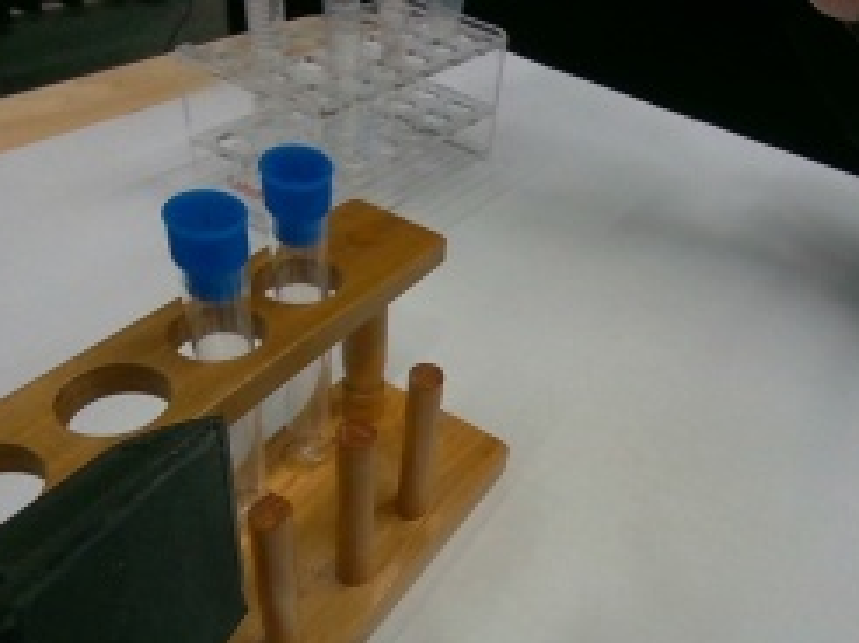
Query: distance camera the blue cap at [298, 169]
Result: From where the picture was taken, the blue cap at [298, 169] is about 17.3 cm away.
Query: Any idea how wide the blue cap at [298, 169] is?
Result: The blue cap at [298, 169] is roughly 1.4 cm across.
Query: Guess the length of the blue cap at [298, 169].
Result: End to end, the blue cap at [298, 169] spans about 2.3 cm.
